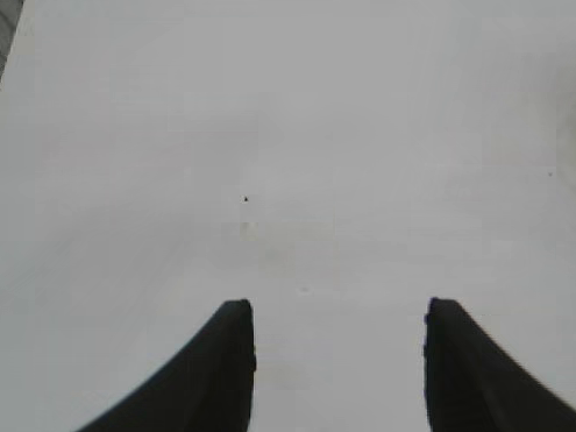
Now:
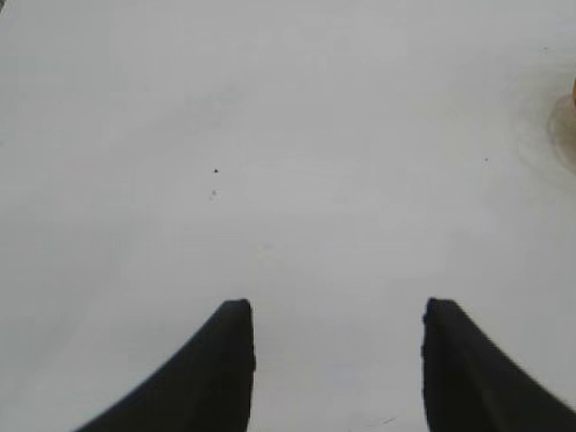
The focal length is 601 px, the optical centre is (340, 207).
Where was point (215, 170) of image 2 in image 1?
[245, 199]
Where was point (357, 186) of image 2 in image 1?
[390, 212]
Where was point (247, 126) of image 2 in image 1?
[276, 142]
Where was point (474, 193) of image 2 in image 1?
[511, 219]
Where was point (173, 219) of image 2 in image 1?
[205, 250]
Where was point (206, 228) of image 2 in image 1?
[237, 260]
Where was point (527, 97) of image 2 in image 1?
[573, 102]
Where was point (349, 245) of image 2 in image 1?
[381, 278]
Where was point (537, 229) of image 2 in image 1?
out of view
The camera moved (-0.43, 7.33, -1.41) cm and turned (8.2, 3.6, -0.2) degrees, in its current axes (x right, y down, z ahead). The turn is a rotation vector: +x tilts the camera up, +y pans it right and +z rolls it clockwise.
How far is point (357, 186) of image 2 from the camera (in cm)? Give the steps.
Same point in image 1: (390, 212)
Lens distortion: small
Corrected for the turn = (390, 212) rotated by (-8.2, -3.6, 0.2) degrees = (352, 299)
Parallax in y = 299 − 186 = 113 px
Pixels from centre = 299 − 207 = 92 px
Depth = (focal length × move down − pixels from centre × move ahead) / parallax = (601 × 7.33 − 92 × (-1.41)) / 113 = (4405.33 − (-129.72)) / 113 = 4535.05 / 113 = 40.1 cm
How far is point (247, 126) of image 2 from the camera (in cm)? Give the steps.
Same point in image 1: (276, 142)
Lens distortion: small
Corrected for the turn = (276, 142) rotated by (-8.2, -3.6, 0.2) degrees = (238, 228)
Parallax in y = 228 − 126 = 102 px
Pixels from centre = 228 − 207 = 21 px
Depth = (focal length × move down − pixels from centre × move ahead) / parallax = (601 × 7.33 − 21 × (-1.41)) / 102 = (4405.33 − (-29.61)) / 102 = 4434.94 / 102 = 43.5 cm
